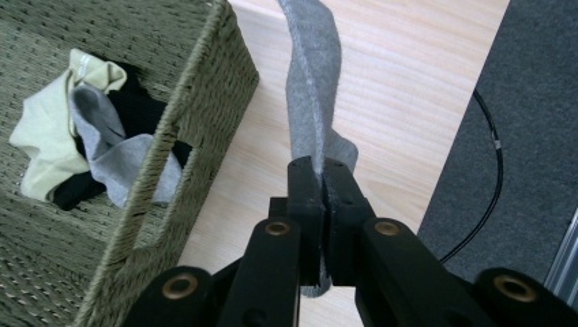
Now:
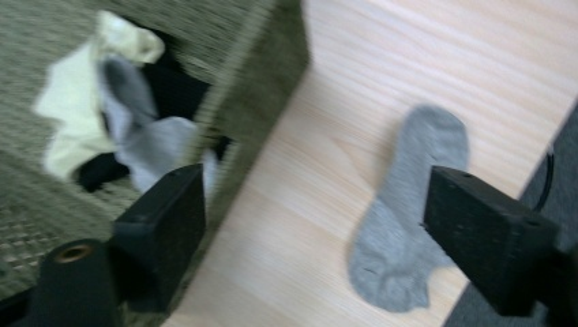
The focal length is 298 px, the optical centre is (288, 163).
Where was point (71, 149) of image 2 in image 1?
[47, 172]
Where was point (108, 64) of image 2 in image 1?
[77, 92]
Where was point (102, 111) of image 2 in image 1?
[75, 134]
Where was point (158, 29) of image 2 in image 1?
[124, 61]
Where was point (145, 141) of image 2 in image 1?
[115, 156]
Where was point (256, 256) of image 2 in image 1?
[225, 254]
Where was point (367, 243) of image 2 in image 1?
hidden
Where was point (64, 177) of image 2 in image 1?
[40, 200]
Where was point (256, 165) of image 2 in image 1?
[219, 172]
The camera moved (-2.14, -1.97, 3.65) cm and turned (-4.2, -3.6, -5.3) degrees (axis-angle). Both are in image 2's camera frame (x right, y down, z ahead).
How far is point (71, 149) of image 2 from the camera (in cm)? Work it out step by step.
In image 1: (47, 172)
Lens distortion: small
Corrected for the turn = (47, 172) rotated by (4.2, 3.6, 5.3) degrees = (77, 130)
Shift in y = 130 - 149 = -19 px
Pixels from centre = 130 - 163 = -33 px
Depth = (focal length * move down - pixels from centre * move ahead) / shift = (298 * (-1.97) - (-33) * 3.65) / (-19) = (-587.06 - (-120.45)) / (-19) = -466.61 / (-19) = 24.6 cm
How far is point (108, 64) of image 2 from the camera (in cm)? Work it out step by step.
In image 1: (77, 92)
Lens distortion: small
Corrected for the turn = (77, 92) rotated by (4.2, 3.6, 5.3) degrees = (108, 54)
Shift in y = 54 - 64 = -10 px
Pixels from centre = 54 - 163 = -109 px
Depth = (focal length * move down - pixels from centre * move ahead) / shift = (298 * (-1.97) - (-109) * 3.65) / (-10) = (-587.06 - (-397.85)) / (-10) = -189.21 / (-10) = 18.9 cm
